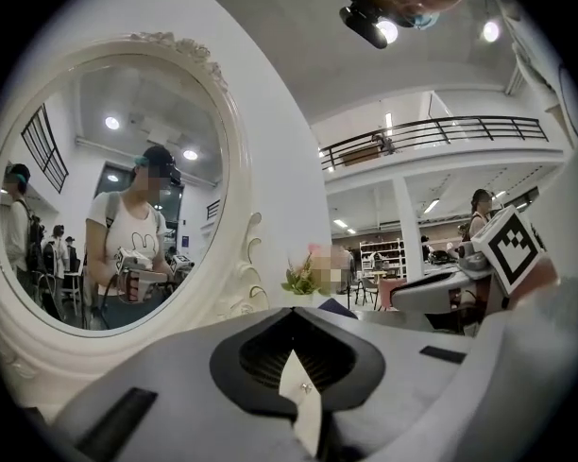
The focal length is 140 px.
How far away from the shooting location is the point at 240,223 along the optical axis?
11.61 inches

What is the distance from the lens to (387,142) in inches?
97.76

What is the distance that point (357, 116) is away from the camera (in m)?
3.15

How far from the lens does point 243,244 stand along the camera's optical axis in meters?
0.30

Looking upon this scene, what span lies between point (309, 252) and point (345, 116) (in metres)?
4.65

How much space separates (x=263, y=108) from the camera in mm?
448

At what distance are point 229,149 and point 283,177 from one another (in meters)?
0.23

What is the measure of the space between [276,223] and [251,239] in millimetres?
117

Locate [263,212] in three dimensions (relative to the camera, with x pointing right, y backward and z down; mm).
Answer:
(-69, -373, -50)

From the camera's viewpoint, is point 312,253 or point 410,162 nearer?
point 312,253

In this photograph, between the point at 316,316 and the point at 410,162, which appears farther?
the point at 410,162

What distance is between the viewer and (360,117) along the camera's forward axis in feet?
10.31

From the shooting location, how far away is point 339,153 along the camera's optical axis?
3122 millimetres

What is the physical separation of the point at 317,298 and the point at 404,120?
5.06 metres

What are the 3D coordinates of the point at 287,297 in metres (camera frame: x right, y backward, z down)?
(-0.004, -0.379, 0.187)

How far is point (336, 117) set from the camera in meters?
3.35

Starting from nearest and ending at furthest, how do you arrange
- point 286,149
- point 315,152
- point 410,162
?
point 286,149
point 315,152
point 410,162

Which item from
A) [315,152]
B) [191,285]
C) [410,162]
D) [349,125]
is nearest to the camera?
[191,285]

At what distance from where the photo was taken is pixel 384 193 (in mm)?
2735

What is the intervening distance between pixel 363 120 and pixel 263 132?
4.49 metres

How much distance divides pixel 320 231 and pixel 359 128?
14.403 feet

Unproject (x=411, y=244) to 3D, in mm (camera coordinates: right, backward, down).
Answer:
(2026, -1921, 211)

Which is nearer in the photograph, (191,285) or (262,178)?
(191,285)
